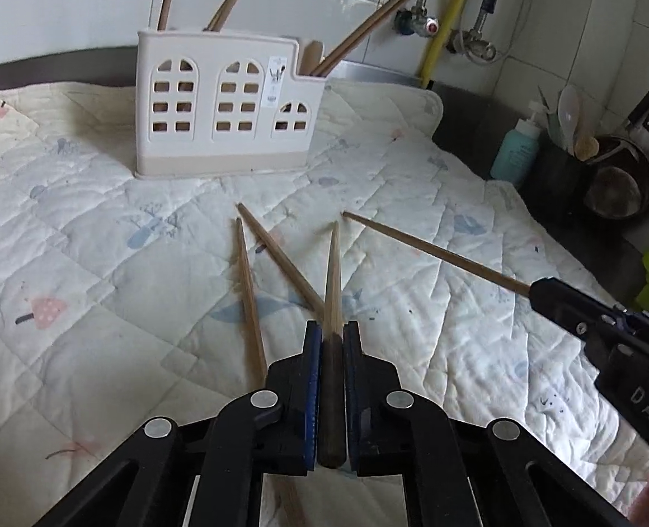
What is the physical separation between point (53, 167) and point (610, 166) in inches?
37.64

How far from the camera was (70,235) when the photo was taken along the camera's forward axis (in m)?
0.214

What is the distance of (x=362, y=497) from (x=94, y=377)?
0.146 m

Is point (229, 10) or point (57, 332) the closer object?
point (57, 332)

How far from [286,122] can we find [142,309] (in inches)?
9.27

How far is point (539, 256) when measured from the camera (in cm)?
34.1

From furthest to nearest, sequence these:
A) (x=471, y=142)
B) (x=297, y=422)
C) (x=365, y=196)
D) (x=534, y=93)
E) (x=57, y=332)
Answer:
1. (x=471, y=142)
2. (x=534, y=93)
3. (x=365, y=196)
4. (x=57, y=332)
5. (x=297, y=422)

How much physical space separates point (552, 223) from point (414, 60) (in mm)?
362

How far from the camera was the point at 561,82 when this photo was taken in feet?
1.509

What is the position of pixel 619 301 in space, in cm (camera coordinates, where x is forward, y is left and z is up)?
(31.6, -37.1, -5.5)

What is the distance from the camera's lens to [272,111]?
314mm

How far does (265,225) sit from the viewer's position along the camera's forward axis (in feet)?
0.918

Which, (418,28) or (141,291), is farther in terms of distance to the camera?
(418,28)

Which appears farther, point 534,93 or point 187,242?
point 534,93

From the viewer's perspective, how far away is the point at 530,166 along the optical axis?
0.501 meters

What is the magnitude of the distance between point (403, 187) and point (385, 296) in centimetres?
19.8

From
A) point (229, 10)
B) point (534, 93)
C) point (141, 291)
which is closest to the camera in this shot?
point (141, 291)

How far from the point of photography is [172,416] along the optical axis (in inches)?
5.70

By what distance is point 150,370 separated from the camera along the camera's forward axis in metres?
0.160

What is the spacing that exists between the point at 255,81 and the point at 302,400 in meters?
0.292

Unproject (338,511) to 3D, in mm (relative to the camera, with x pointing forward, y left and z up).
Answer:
(126, -5, -111)

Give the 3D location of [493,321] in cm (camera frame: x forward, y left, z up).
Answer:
(24.4, -13.2, -4.7)

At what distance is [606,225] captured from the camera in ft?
1.600
